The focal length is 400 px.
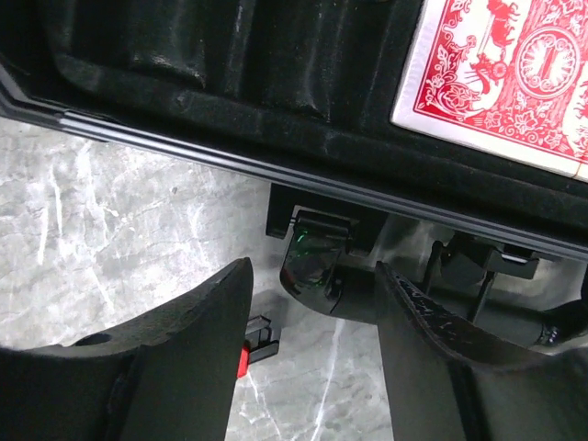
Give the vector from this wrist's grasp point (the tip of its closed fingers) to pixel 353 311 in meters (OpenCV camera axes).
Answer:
(0.016, 0.018, 0.006)

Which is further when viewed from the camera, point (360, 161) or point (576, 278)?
point (576, 278)

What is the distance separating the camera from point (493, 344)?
70 millimetres

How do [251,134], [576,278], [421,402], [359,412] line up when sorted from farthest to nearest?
[359,412] → [576,278] → [251,134] → [421,402]

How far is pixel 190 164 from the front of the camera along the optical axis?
0.535 ft

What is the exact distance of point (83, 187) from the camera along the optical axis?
0.166 m

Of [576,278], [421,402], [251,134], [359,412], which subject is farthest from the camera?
[359,412]

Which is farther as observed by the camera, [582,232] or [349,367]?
[349,367]

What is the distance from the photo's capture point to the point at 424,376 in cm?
7.1

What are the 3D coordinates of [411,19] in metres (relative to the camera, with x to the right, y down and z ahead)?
(0.038, -0.064, 0.124)

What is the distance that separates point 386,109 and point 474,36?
36mm

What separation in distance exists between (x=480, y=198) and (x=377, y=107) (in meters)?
0.044

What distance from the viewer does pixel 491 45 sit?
122 mm

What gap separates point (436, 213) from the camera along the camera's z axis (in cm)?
11.2

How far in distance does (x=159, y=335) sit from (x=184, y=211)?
3.72 inches

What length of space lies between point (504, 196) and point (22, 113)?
0.449 ft

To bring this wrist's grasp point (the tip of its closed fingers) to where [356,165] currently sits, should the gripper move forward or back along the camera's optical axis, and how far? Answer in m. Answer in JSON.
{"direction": "back", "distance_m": 0.031}

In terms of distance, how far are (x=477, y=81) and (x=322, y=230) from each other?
0.071 metres

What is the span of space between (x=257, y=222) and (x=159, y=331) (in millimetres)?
90

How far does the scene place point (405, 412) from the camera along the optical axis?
0.292ft

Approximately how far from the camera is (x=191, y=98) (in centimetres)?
11.4

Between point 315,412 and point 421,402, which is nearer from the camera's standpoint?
point 421,402

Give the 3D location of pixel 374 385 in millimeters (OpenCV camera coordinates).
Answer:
(40, 81, 190)

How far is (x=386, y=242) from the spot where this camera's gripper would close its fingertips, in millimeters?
39

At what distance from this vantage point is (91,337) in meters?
0.080

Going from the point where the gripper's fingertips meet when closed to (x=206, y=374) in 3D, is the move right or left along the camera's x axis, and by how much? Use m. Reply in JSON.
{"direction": "left", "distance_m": 0.028}

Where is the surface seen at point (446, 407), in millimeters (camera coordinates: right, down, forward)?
(23, 28, 58)
